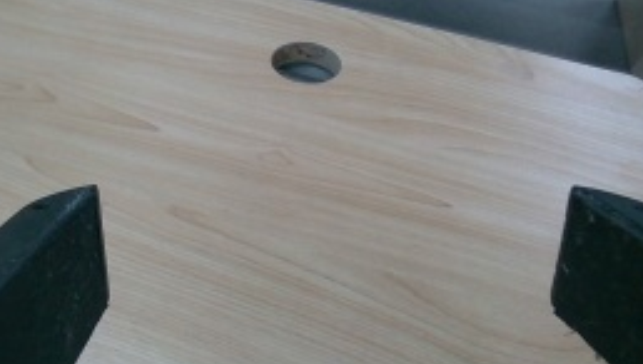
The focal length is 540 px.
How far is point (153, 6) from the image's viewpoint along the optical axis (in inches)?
16.13

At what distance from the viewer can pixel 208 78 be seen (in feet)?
1.17

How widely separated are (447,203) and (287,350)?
0.13 meters

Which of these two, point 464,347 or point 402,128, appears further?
point 402,128

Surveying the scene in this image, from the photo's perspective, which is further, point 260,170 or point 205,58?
point 205,58

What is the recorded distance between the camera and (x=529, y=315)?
265 millimetres

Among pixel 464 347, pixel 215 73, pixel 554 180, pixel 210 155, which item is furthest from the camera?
pixel 215 73

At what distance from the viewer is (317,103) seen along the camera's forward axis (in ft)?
1.16

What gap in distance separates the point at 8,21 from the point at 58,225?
0.38 metres

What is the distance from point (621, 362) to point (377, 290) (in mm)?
180

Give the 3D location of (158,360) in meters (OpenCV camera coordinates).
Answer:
(-0.070, 0.076, 0.226)

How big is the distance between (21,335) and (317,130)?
27.5 cm

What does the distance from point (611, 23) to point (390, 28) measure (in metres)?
1.52

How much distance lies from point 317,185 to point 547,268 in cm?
12.6

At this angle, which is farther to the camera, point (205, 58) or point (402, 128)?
point (205, 58)

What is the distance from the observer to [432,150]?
0.34m

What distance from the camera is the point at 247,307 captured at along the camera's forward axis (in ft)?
0.81

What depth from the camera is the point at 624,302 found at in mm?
84

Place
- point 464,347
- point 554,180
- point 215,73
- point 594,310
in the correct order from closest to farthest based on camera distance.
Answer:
1. point 594,310
2. point 464,347
3. point 554,180
4. point 215,73

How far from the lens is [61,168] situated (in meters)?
0.29

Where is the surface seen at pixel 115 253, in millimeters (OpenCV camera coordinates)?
(-101, 35, 259)

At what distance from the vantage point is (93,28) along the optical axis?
1.256ft

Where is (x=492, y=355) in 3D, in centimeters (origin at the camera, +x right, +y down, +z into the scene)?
(7.6, 7.7, 24.9)
